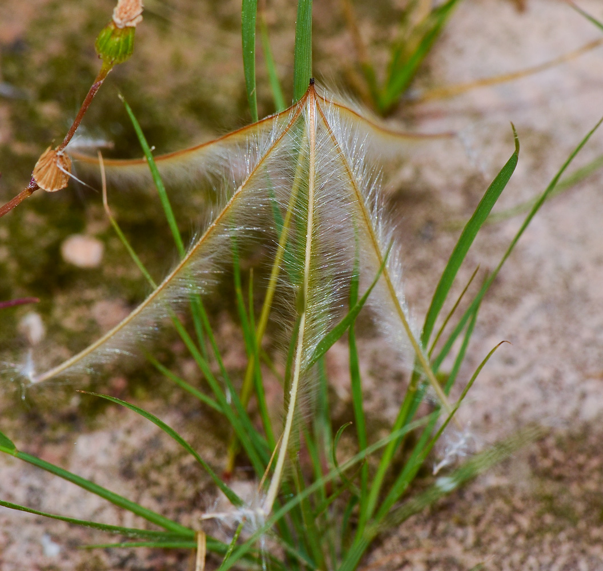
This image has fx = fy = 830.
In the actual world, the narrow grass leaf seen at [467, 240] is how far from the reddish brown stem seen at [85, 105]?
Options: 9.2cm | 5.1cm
5.1cm
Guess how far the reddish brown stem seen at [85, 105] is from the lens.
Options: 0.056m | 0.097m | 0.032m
0.097m
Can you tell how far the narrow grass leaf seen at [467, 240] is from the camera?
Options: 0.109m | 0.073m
0.109m
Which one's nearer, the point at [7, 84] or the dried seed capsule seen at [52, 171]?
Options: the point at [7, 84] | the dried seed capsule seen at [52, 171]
the dried seed capsule seen at [52, 171]
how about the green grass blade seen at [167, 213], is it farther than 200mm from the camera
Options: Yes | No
No
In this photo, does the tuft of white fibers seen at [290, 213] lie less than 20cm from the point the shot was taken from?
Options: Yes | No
Yes
